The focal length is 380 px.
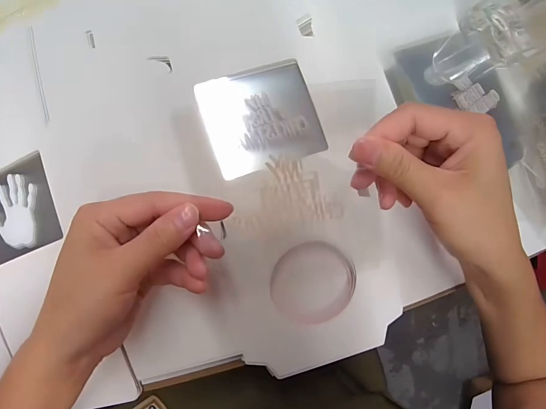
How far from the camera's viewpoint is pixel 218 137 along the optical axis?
0.938ft

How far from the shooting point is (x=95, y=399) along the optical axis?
0.884 ft

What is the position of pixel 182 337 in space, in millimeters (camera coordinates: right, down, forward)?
(-73, 107, 286)

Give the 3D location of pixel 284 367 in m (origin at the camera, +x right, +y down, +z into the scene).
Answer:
(0.012, 0.135, 0.294)

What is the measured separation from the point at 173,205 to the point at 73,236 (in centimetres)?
6.0

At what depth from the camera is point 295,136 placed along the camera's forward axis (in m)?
0.297

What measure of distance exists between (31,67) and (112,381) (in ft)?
0.948

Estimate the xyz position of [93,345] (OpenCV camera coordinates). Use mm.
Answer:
(-102, 79, 187)

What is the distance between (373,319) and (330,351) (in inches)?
1.80

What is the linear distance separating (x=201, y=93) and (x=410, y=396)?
125.4 centimetres

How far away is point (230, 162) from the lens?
0.940ft

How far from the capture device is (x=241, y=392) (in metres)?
0.365

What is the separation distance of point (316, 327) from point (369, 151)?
0.162 m

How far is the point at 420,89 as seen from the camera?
29.8 cm

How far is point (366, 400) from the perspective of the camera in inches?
12.69

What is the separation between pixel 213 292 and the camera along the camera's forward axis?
0.935 feet

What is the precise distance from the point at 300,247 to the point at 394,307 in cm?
9.8

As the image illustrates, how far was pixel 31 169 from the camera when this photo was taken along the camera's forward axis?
0.873 feet
